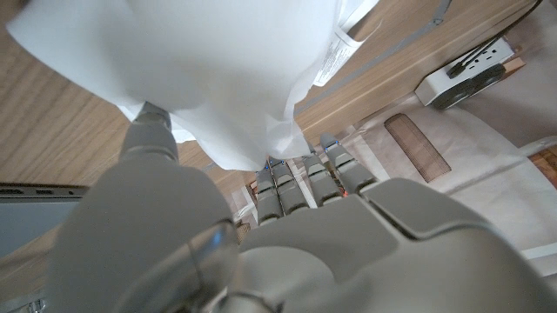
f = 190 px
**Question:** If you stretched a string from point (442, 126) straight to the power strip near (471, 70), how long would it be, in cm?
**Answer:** Roughly 10.6 cm in a straight line.

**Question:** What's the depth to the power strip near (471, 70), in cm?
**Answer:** Maybe 38.2 cm.

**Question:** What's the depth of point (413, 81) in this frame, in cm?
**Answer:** About 41.9 cm.

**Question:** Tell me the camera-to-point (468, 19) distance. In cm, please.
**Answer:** About 26.8 cm.

